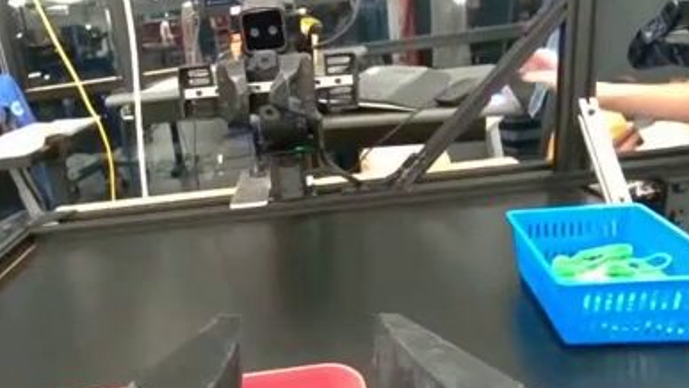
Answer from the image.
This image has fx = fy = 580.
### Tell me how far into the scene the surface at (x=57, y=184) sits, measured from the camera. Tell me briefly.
The depth of the surface at (x=57, y=184) is 2.385 m.

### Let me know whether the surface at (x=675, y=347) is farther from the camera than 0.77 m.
No

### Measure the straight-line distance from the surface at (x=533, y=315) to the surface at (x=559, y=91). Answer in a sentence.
The direct distance between the surface at (x=533, y=315) and the surface at (x=559, y=91) works out to 0.446 m.

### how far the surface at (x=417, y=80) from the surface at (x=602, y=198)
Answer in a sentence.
The distance separating the surface at (x=417, y=80) and the surface at (x=602, y=198) is roughly 0.633 m.

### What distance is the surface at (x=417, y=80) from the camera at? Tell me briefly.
The surface at (x=417, y=80) is at a depth of 1.322 m.

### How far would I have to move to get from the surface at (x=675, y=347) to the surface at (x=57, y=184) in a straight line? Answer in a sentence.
Taking depth into account, the surface at (x=675, y=347) and the surface at (x=57, y=184) are 2.460 m apart.

